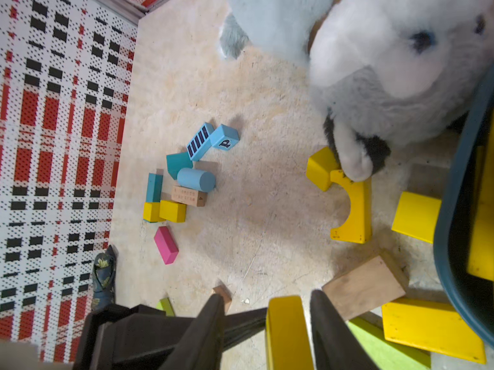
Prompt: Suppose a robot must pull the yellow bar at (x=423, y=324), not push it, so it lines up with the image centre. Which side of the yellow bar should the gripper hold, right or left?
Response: left

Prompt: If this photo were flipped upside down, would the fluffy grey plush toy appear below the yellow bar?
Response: yes

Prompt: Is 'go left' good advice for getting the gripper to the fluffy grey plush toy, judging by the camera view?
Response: no

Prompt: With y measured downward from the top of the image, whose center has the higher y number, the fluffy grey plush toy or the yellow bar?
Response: the yellow bar

